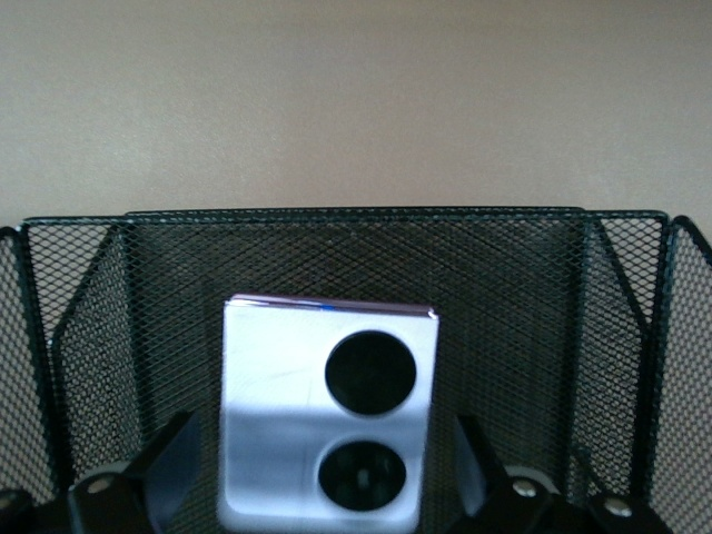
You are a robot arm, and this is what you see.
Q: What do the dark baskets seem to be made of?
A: Metal wire mesh
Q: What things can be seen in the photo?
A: There is a shiny, pale object that looks like a folded phone, some dark baskets, black gripper fingers and a plain beige surface.
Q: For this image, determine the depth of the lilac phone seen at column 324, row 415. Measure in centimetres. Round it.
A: 15 cm
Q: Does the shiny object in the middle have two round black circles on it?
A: Yes, it has two round black circles, one above the other.
